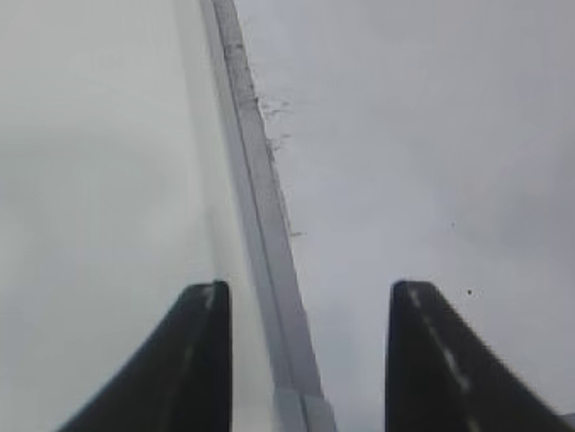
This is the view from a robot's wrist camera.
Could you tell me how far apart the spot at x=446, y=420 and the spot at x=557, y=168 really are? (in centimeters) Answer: about 31 centimeters
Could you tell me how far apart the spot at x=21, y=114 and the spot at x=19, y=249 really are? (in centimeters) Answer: about 8 centimeters
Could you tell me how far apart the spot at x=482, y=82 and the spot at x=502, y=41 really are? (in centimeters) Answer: about 3 centimeters
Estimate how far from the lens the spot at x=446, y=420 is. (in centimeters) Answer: about 9 centimeters
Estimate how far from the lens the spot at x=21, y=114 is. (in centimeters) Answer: about 41 centimeters
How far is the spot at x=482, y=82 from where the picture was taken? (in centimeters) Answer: about 41 centimeters
